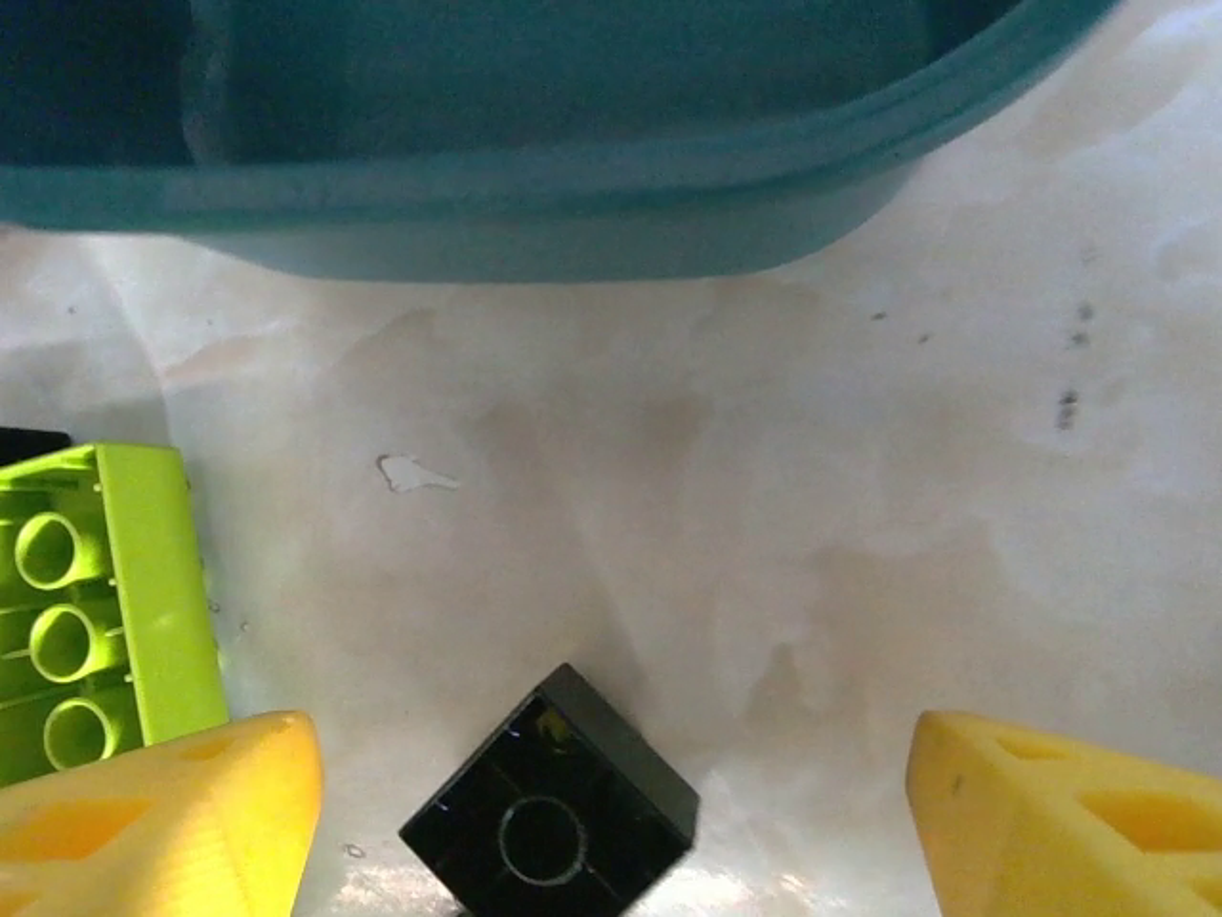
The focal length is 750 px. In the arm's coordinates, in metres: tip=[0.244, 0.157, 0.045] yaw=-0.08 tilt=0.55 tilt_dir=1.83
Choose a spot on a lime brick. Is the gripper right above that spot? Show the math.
Lime brick: at (96, 602)
Spot straight below the gripper: (656, 686)
Error right in the picture ≈ -0.094 m
Error up in the picture ≈ 0.014 m
Picture right, in the arm's axes = (cos(yaw), sin(yaw)) = (cos(-0.08), sin(-0.08)) = (0.997, -0.080)
Picture up, in the arm's axes = (-sin(yaw), cos(yaw)) = (0.080, 0.997)
Move = error right × picture right + error up × picture up = -0.094 × (0.997, -0.080) + 0.014 × (0.080, 0.997) = (-0.093, 0.021) m
Target = tip + move = (0.244, 0.157) + (-0.093, 0.021) = (0.151, 0.178) m
Length of the move = √((-0.093)² + 0.021²) = 0.095 m
Lined up (within 0.02 m)? 0.095 ≥ 0.02, so no
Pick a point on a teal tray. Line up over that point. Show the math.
Teal tray: at (575, 172)
Spot straight below the gripper: (656, 686)
Error right in the picture ≈ 0.002 m
Error up in the picture ≈ 0.060 m
Picture right, in the arm's axes = (cos(yaw), sin(yaw)) = (cos(-0.08), sin(-0.08)) = (0.997, -0.080)
Picture up, in the arm's axes = (-sin(yaw), cos(yaw)) = (0.080, 0.997)
Move = error right × picture right + error up × picture up = 0.002 × (0.997, -0.080) + 0.060 × (0.080, 0.997) = (0.007, 0.060) m
Target = tip + move = (0.244, 0.157) + (0.007, 0.060) = (0.251, 0.217) m
Length of the move = √(0.007² + 0.060²) = 0.060 m
Lined up before moving (within 0.02 m)? 0.060 ≥ 0.02, so no
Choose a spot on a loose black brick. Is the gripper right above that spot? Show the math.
Loose black brick: at (548, 828)
Spot straight below the gripper: (656, 686)
Error right in the picture ≈ -0.013 m
Error up in the picture ≈ -0.017 m
Picture right, in the arm's axes = (cos(yaw), sin(yaw)) = (cos(-0.08), sin(-0.08)) = (0.997, -0.080)
Picture up, in the arm's axes = (-sin(yaw), cos(yaw)) = (0.080, 0.997)
Move = error right × picture right + error up × picture up = -0.013 × (0.997, -0.080) + (-0.017) × (0.080, 0.997) = (-0.014, -0.016) m
Target = tip + move = (0.244, 0.157) + (-0.014, -0.016) = (0.230, 0.141) m
Length of the move = √((-0.014)² + (-0.016)²) = 0.021 m
Lined up (within 0.02 m)? 0.021 ≥ 0.02, so no
